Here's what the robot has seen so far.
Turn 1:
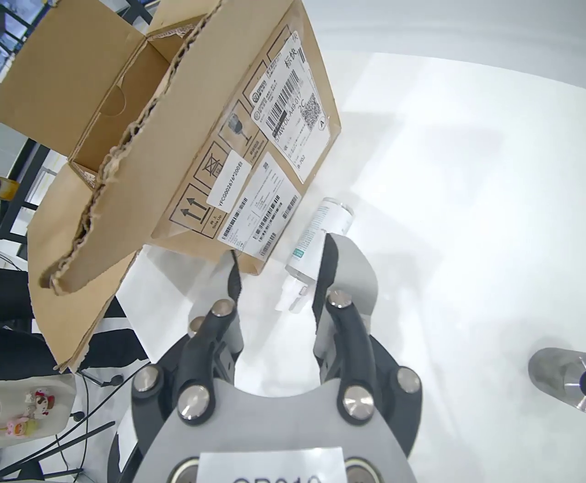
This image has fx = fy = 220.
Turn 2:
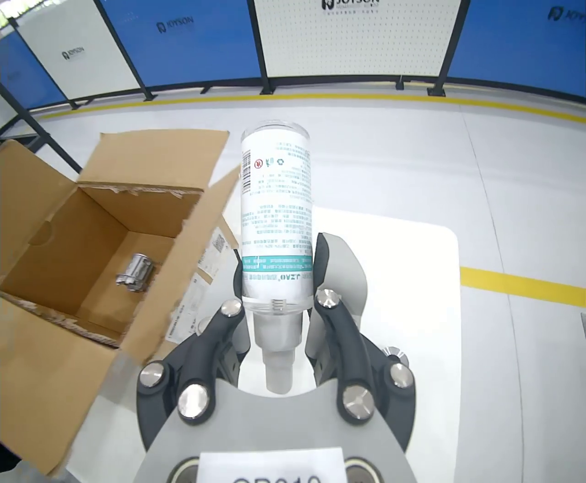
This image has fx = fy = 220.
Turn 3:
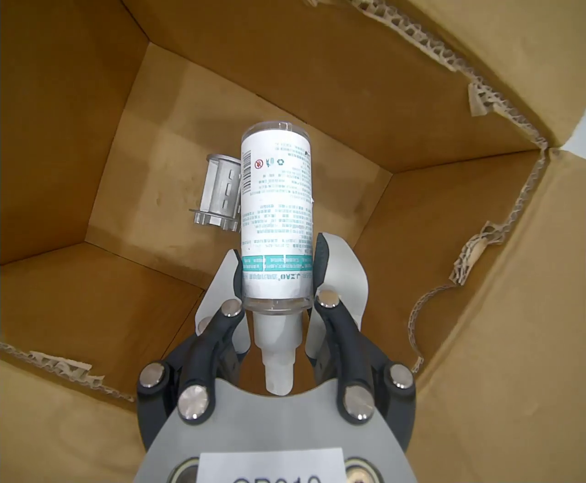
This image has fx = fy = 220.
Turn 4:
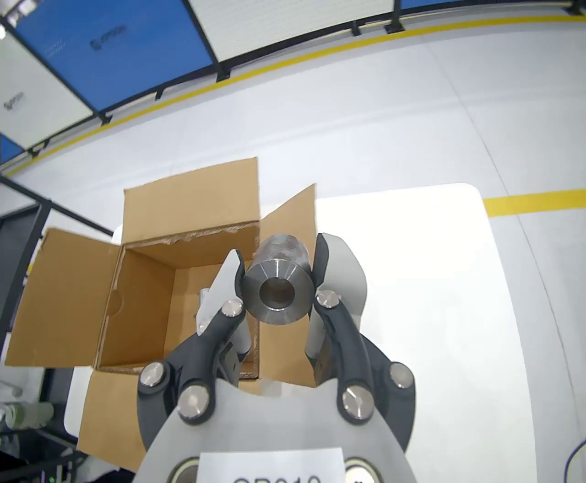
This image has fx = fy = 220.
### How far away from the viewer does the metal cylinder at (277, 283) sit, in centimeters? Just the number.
10.9

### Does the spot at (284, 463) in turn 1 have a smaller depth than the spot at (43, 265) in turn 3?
Yes.

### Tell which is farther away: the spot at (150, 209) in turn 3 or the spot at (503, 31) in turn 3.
spot at (150, 209) in turn 3

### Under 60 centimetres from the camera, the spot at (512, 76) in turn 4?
No.

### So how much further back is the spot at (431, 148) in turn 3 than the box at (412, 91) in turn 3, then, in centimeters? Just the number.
5.0

